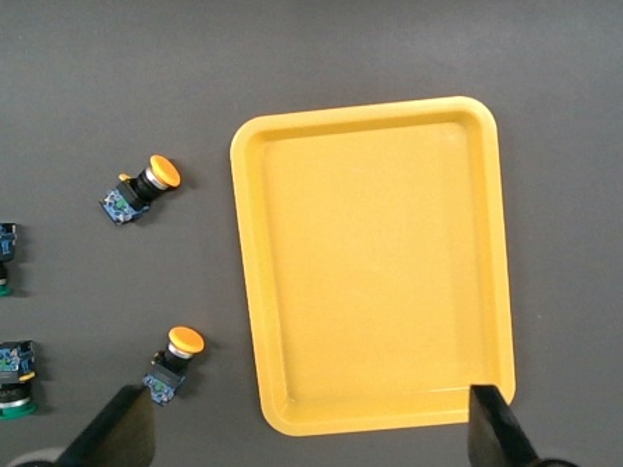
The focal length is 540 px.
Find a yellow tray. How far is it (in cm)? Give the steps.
Position in the image: (370, 204)
Opposite edges: (360, 107), (389, 426)
Size in the image = √((389 - 360)² + (426 - 107)²) = 320 px
Physical size ≈ 33.1 cm
Depth = focal length · physical size / size in the image = 540 · 33.1 / 320 = 55.9 cm
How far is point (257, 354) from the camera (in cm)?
56.1
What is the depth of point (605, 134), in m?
0.555
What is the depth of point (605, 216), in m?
0.563
